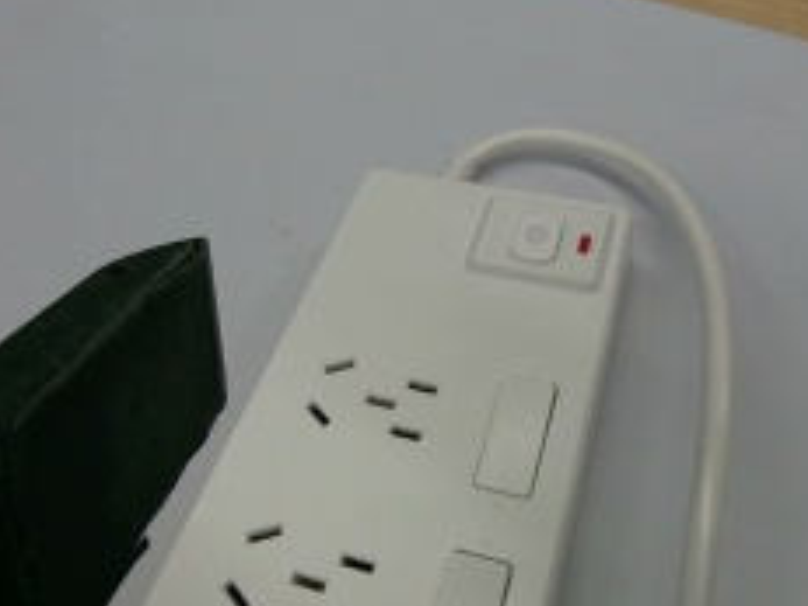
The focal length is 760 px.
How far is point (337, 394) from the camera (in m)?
0.193
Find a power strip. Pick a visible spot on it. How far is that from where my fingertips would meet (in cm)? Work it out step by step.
Where the fingertips would meet: at (566, 257), depth ≈ 11.2 cm
Power strip: at (379, 520), depth ≈ 17.1 cm
Forward = object depth - fingertip depth = 17.1 - 11.2 = 5.9 cm
Right of the fingertips ≈ -3.7 cm
Down from the fingertips ≈ 6.3 cm
Distance = √(forward² + right² + down²) = √(5.9² + (-3.7)² + 6.3²) = 9.4 cm
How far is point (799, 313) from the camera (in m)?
0.227
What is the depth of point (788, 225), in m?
0.248
